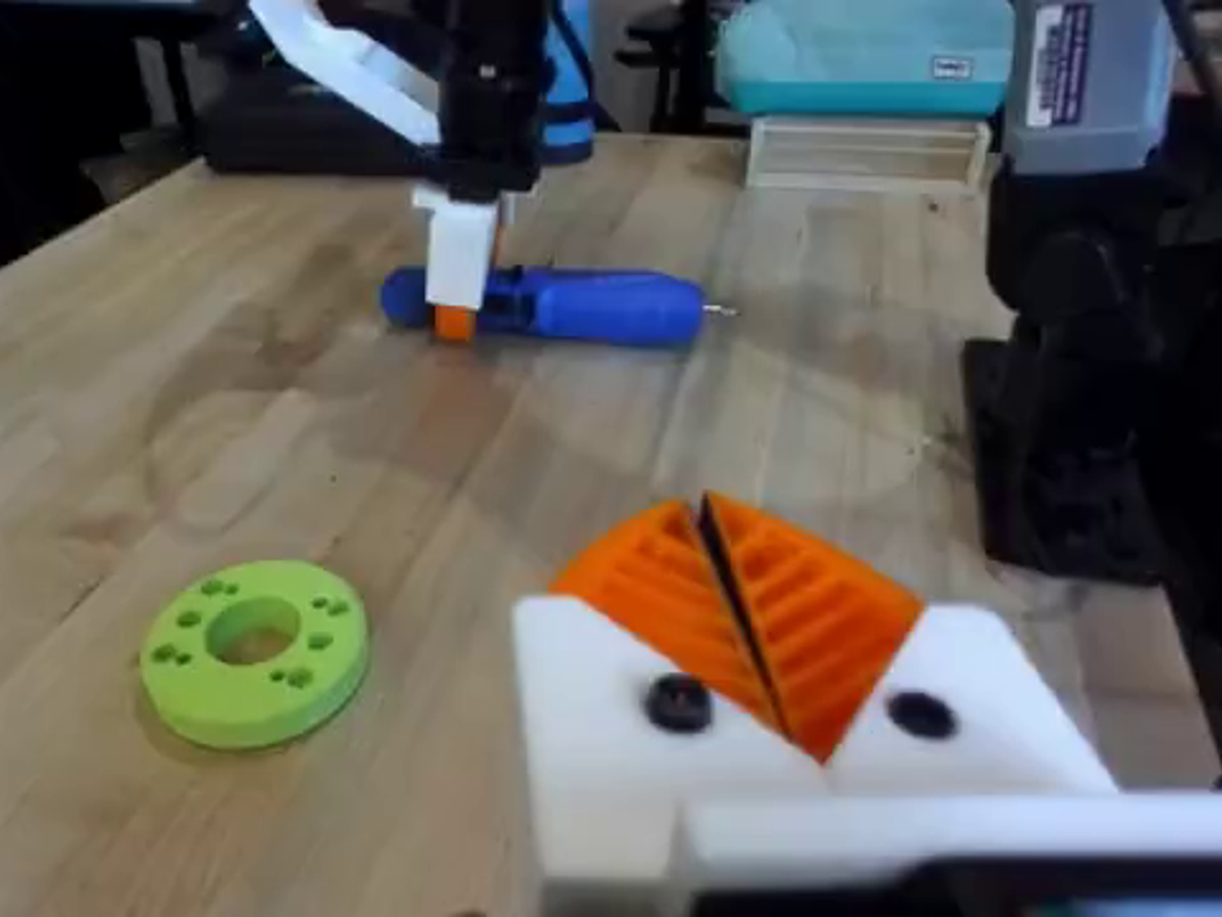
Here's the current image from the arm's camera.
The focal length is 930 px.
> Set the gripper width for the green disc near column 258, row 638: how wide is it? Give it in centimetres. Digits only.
8.5
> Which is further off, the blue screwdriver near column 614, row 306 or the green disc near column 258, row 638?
blue screwdriver
